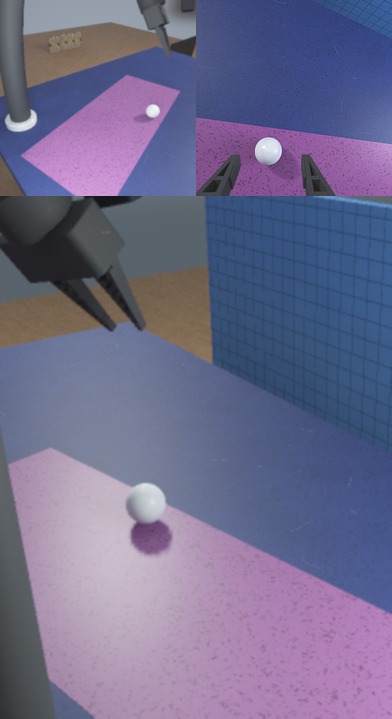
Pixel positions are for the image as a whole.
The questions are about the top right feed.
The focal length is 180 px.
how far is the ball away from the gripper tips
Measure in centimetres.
about 16.8cm
